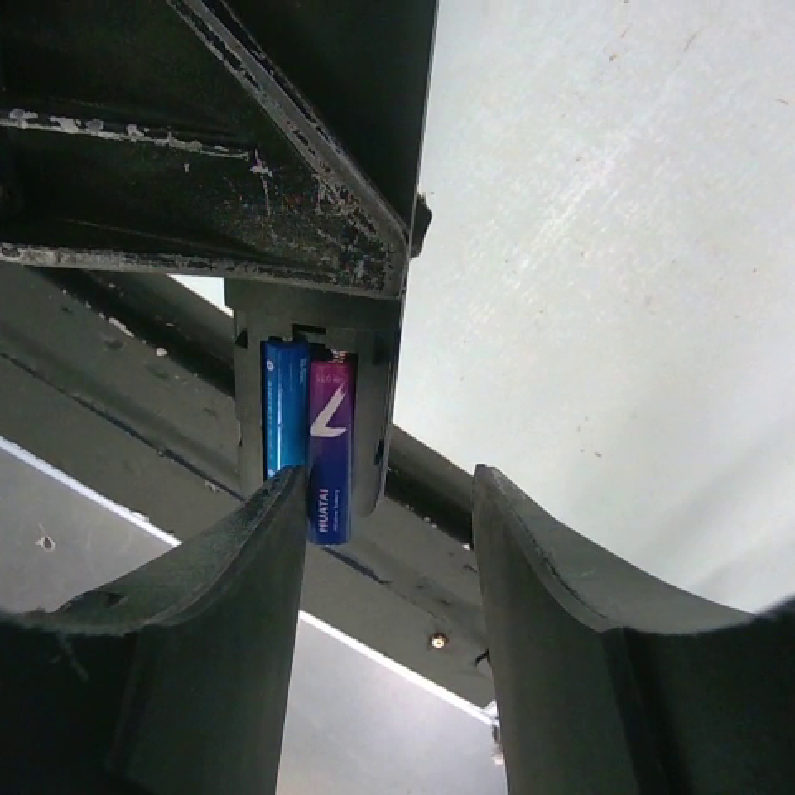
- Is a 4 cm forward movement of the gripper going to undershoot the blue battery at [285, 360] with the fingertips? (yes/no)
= no
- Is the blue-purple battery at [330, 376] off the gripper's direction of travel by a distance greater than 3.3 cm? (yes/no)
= no
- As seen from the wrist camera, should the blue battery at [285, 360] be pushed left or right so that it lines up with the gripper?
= right
